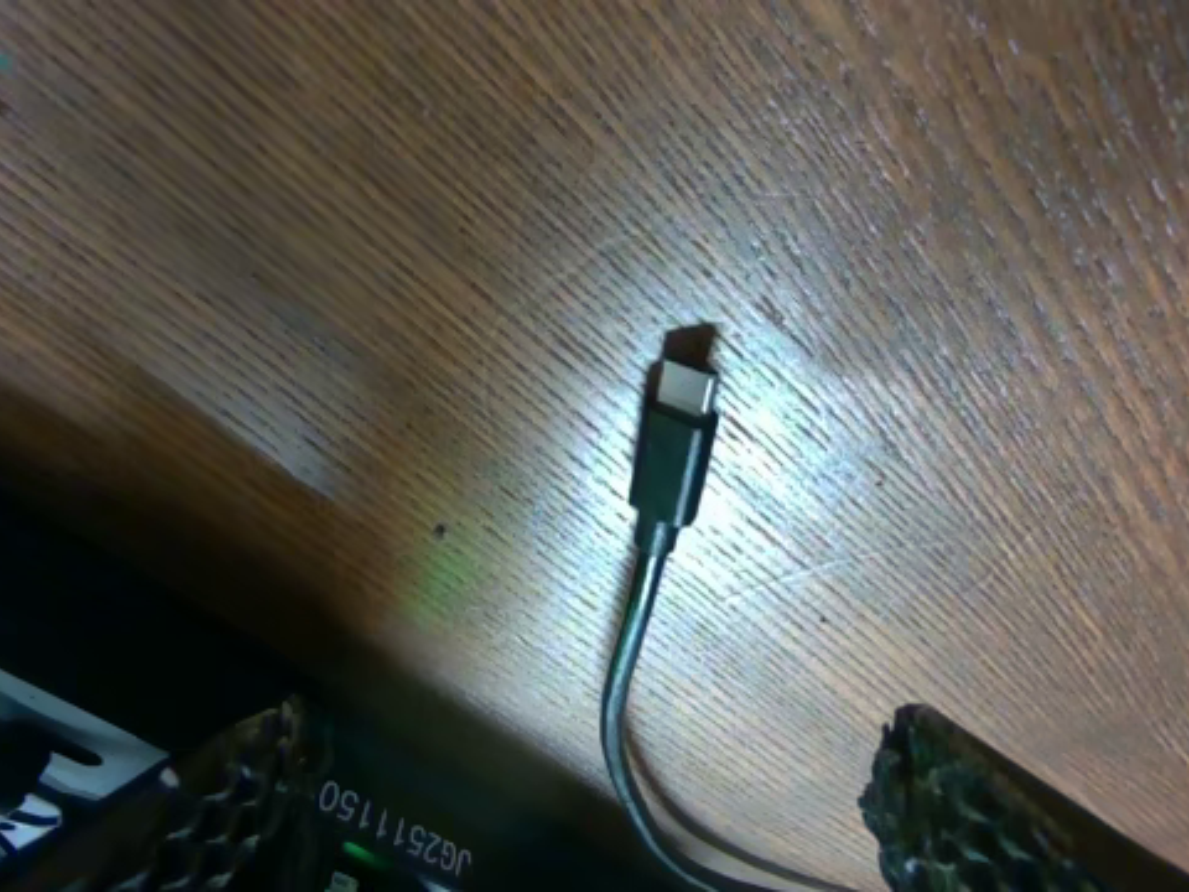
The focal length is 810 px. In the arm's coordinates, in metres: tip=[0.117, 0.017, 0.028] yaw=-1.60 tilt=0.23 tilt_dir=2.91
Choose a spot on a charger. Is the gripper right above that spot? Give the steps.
Charger: pixel (677, 447)
Going straight down, the gripper lands at: (619, 496)
Gap right in the image ≈ 0.008 m
Gap up in the image ≈ 0.015 m
Image right, in the arm's axes = (cos(yaw), sin(yaw)) = (cos(-1.60), sin(-1.60)) = (-0.029, -1.000)
Image up, in the arm's axes = (-sin(yaw), cos(yaw)) = (1.000, -0.029)
Move = gap right × image right + gap up × image up = 0.008 × (-0.029, -1.000) + 0.015 × (1.000, -0.029) = (0.015, -0.008) m
Target = tip + move = (0.117, 0.017) + (0.015, -0.008) = (0.132, 0.009) m
Length of the move = √(0.015² + (-0.008)²) = 0.017 m
Lined up (within 0.02 m)? 0.017 < 0.02, so yes
